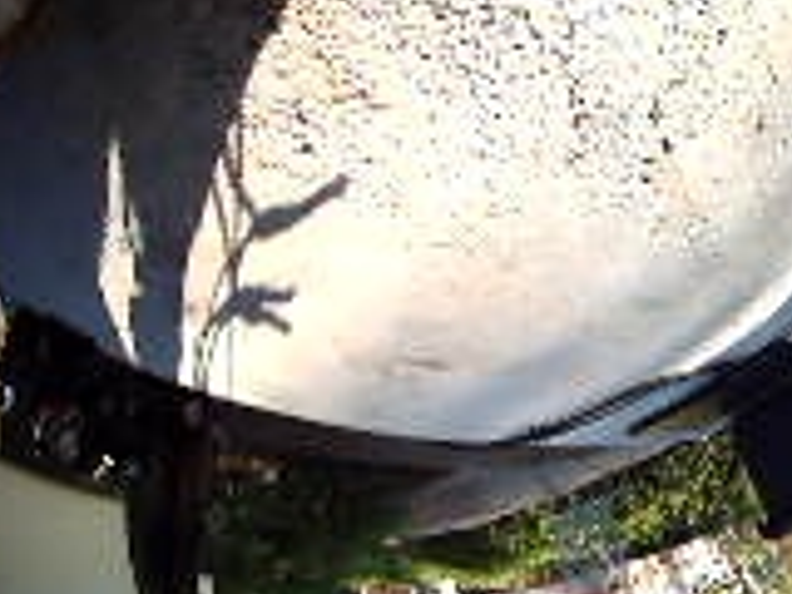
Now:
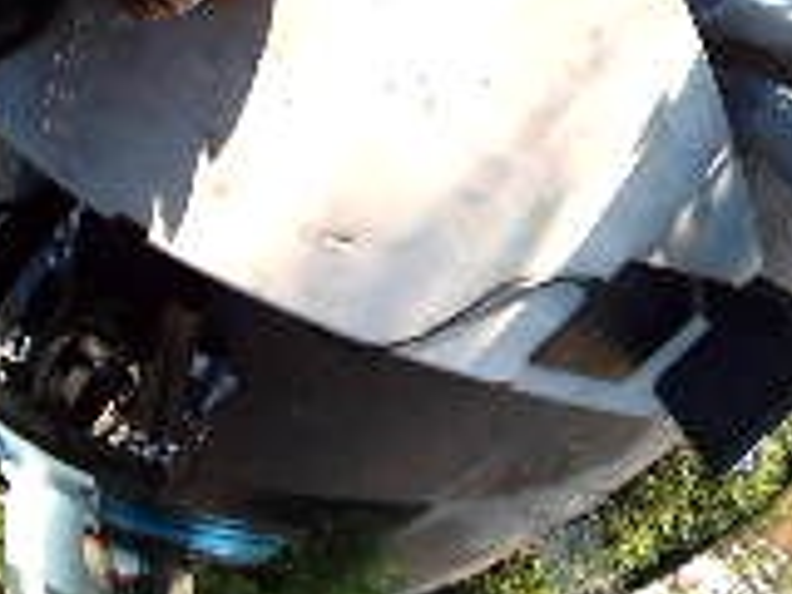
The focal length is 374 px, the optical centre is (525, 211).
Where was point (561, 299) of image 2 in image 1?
[693, 380]
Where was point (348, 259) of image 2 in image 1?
[431, 383]
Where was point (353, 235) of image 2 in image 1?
[447, 363]
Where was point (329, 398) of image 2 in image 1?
hidden
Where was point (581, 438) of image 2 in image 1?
hidden
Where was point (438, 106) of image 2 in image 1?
[661, 173]
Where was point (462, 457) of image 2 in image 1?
hidden
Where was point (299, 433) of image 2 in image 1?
hidden
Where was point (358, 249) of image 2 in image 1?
[452, 376]
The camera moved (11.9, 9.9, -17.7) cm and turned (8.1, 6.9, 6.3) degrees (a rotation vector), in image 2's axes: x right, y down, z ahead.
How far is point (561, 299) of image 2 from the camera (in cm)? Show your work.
Match in image 1: (693, 380)
Lens distortion: too large to triangulate
Depth by eye ≈ 56.4 cm
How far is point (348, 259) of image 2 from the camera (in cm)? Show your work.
Match in image 1: (431, 383)
Lens distortion: too large to triangulate
Depth by eye ≈ 37.7 cm
